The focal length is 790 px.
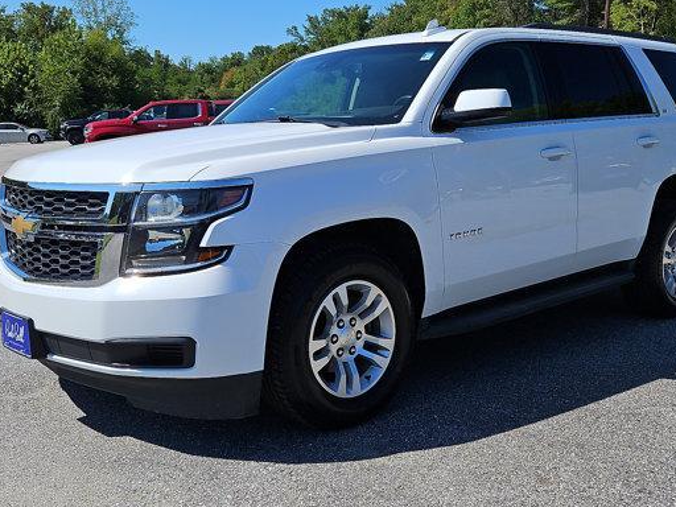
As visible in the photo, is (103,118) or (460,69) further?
(103,118)

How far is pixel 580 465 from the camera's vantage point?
3285 millimetres

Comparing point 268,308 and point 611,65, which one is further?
point 611,65

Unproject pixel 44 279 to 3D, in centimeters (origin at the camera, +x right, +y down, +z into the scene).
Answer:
(-130, 11, 356)

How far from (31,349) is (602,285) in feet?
10.7

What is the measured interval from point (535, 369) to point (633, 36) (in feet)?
8.47

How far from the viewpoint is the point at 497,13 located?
3075 inches

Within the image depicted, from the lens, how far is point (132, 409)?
4.09m

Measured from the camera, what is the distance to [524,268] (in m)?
4.36

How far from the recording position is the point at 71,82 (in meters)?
53.5

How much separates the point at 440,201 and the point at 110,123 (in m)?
25.2

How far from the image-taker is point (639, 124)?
5.08 metres

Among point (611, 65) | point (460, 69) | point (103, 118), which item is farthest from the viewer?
point (103, 118)

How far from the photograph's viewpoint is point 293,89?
4.86m

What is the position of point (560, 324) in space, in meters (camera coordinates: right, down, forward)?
(1.56, 0.49, 5.50)

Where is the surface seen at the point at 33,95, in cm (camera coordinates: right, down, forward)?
(-2079, -1080, 5469)

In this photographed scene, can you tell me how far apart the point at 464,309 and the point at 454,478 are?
3.86 ft

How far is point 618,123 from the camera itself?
195 inches

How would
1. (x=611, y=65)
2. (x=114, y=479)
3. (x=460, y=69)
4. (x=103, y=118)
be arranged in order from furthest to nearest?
(x=103, y=118) > (x=611, y=65) > (x=460, y=69) > (x=114, y=479)

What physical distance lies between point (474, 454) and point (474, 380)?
974 mm

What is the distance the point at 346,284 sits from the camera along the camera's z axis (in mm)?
3598

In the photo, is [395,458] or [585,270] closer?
[395,458]

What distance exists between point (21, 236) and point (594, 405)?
2.86 metres
